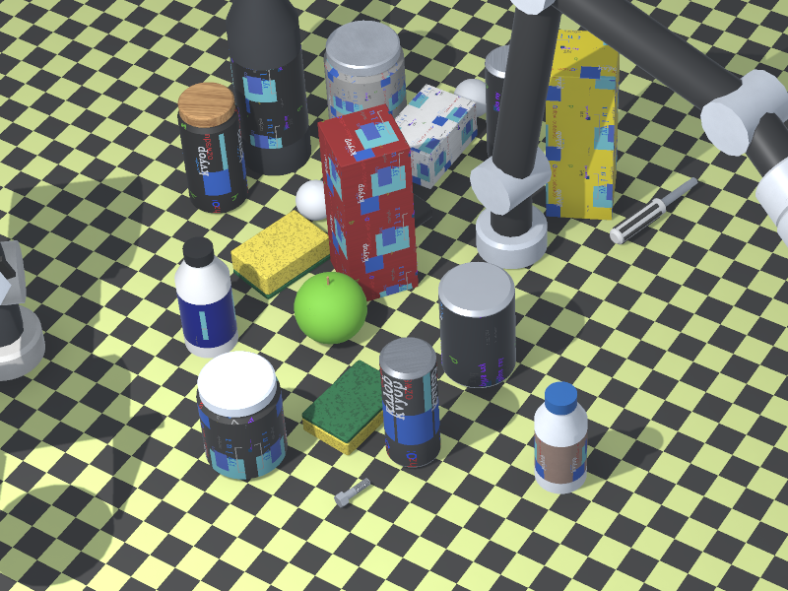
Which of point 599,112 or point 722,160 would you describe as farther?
point 722,160

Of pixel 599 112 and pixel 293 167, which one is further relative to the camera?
pixel 293 167

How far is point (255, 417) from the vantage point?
7.182 feet

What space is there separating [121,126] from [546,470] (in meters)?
0.700

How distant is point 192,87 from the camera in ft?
8.009

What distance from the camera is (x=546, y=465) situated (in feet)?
7.210

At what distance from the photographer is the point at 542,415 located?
7.114 ft

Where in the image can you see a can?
[410,401]

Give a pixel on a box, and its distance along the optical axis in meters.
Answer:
(436, 132), 2.509 meters

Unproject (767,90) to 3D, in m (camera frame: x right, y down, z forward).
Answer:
(0.337, -0.185, 2.120)

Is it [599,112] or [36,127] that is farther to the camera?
[36,127]

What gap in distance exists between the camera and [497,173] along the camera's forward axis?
234.5cm

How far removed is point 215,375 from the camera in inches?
86.75

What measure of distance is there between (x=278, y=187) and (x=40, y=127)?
29.1cm

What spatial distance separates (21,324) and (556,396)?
55.8cm

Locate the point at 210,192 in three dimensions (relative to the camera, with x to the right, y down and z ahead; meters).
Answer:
(-0.194, -0.109, 2.479)

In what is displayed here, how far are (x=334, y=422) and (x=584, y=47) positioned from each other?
459mm

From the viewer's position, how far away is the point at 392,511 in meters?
2.215

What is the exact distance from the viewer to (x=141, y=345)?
7.809ft
